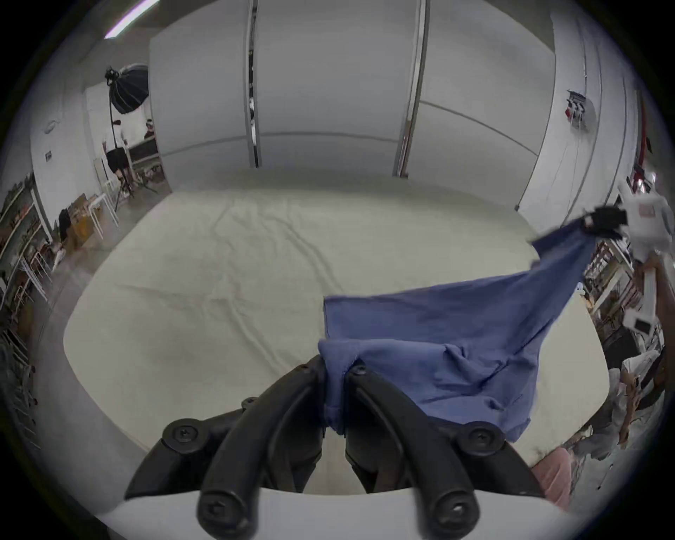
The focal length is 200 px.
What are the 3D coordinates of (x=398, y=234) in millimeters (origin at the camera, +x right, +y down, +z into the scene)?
(176, -107, 559)

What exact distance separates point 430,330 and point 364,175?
2.596ft

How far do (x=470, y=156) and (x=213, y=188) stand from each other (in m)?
1.61

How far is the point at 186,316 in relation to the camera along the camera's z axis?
0.34 m

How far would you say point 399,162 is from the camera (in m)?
1.21

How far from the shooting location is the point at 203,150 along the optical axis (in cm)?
112.3

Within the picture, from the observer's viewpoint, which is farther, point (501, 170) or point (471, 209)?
point (501, 170)

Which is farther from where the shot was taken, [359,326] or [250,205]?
[250,205]

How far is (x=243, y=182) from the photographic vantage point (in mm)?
786

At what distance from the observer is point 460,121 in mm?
902

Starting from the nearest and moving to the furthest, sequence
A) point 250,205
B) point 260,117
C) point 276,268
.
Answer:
point 276,268 → point 250,205 → point 260,117

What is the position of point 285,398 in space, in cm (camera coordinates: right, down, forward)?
(-2.0, 5.1, 6.7)

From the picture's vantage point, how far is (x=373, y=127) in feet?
3.44

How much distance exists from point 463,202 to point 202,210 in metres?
1.13

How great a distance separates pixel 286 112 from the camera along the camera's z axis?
989 mm

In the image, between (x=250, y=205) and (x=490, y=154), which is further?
(x=490, y=154)

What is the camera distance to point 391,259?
484 millimetres

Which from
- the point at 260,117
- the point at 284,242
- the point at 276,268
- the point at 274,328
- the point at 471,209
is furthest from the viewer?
the point at 260,117

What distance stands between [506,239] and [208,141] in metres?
1.91

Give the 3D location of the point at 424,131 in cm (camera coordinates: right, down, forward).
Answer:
(55.8, -90.0, 100.6)

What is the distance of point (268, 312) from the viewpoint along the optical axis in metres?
0.37

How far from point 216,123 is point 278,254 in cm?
133.3

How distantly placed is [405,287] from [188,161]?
1.82 metres
